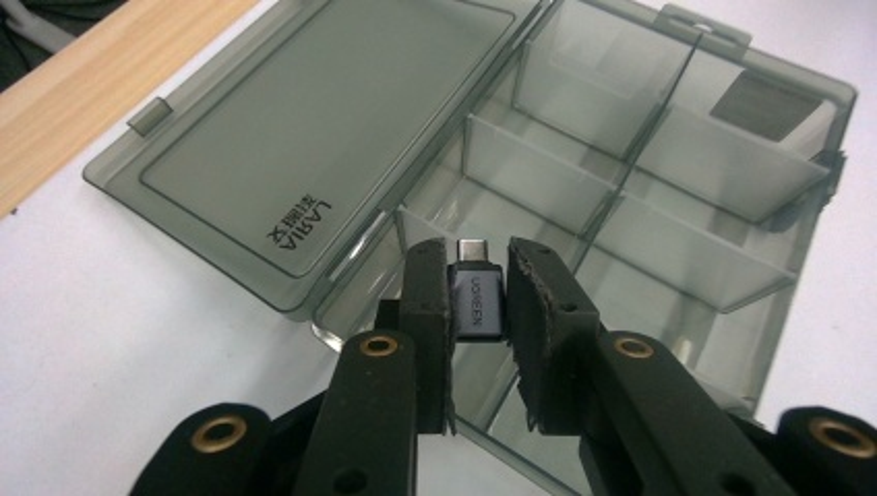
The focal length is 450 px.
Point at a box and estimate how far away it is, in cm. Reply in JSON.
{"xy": [586, 127], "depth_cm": 21.1}
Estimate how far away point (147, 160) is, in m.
0.205
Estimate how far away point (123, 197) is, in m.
0.199
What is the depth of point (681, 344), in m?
0.180
